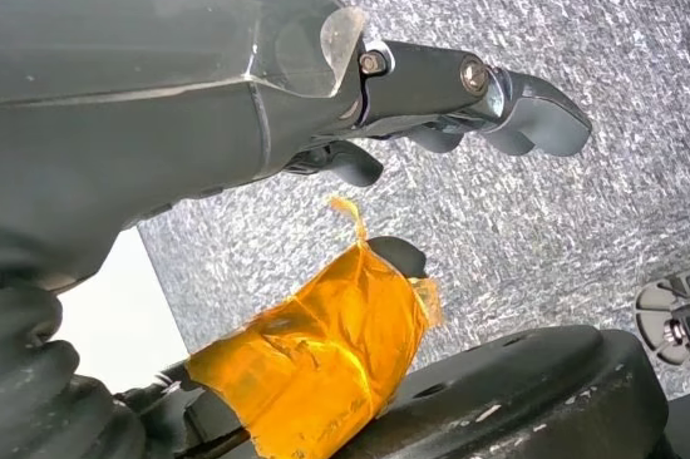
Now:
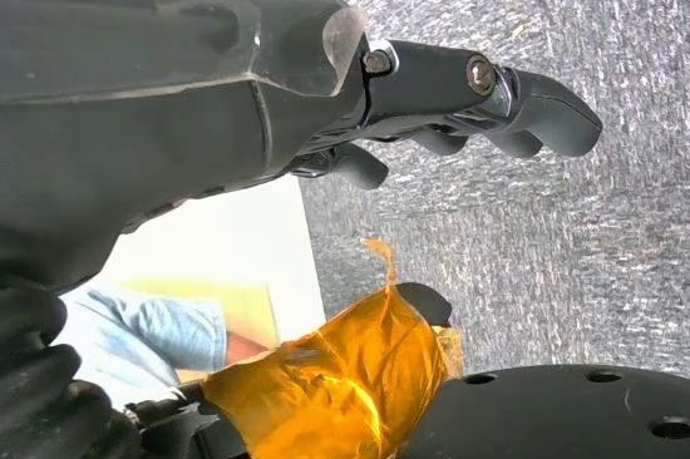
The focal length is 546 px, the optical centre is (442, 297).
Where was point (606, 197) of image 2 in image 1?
[497, 291]
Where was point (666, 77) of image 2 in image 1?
[515, 179]
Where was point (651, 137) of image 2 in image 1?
[518, 229]
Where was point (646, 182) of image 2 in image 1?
[527, 268]
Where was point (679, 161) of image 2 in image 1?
[548, 242]
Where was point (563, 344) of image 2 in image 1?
hidden
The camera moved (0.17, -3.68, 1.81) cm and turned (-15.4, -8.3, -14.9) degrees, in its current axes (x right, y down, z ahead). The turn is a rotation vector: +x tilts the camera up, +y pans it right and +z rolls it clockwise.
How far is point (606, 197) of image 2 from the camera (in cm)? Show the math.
In image 1: (497, 291)
Lens distortion: small
Corrected for the turn = (497, 291) rotated by (15.4, 8.3, 14.9) degrees = (601, 166)
Parallax in y = 166 - 197 = -31 px
Pixels from centre = 166 - 297 = -131 px
Depth = (focal length × move down - pixels from centre × move ahead) / parallax = (546 × (-3.68) - (-131) × 1.81) / (-31) = (-2009.28 - (-237.11)) / (-31) = -1772.17 / (-31) = 57.2 cm
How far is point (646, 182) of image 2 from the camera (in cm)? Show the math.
In image 1: (527, 268)
Lens distortion: small
Corrected for the turn = (527, 268) rotated by (15.4, 8.3, 14.9) degrees = (641, 149)
Parallax in y = 149 - 182 = -33 px
Pixels from centre = 149 - 297 = -148 px
Depth = (focal length × move down - pixels from centre × move ahead) / parallax = (546 × (-3.68) - (-148) × 1.81) / (-33) = (-2009.28 - (-267.88)) / (-33) = -1741.4 / (-33) = 52.8 cm
